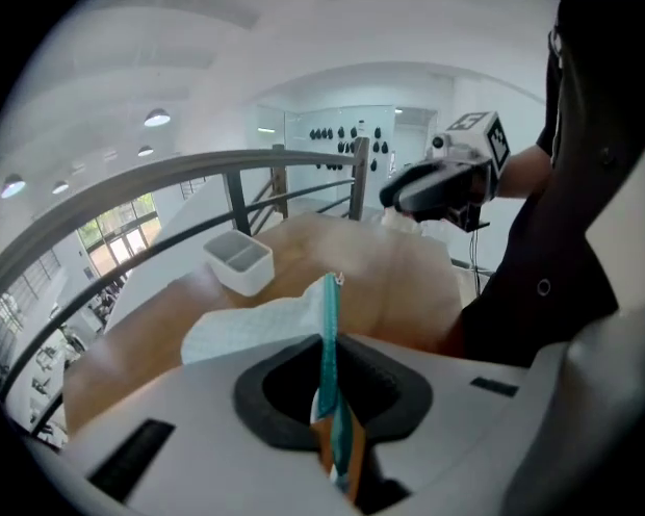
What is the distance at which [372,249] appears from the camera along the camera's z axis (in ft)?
1.462

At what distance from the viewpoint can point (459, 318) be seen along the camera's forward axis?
0.227m

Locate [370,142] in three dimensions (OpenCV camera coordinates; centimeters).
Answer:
(107.5, -261.7, 294.5)

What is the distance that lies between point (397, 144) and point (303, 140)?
111.09 inches

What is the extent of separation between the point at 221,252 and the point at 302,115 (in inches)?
189.93

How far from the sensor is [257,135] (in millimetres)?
2715

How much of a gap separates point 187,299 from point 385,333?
395 millimetres

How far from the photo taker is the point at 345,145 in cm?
322.7

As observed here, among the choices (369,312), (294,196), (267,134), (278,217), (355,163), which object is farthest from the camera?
(267,134)

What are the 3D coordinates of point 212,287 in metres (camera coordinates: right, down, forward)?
(-0.245, 0.066, 0.306)

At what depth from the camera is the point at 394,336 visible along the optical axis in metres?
0.220

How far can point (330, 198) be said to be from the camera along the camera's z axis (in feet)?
13.800

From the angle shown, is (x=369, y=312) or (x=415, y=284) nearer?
(x=369, y=312)

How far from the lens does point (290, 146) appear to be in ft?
12.068

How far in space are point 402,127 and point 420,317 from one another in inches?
215.02

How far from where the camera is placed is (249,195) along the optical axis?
7.226ft

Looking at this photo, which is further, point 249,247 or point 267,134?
point 267,134

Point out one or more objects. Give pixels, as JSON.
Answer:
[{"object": "teal strip", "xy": [330, 337]}]
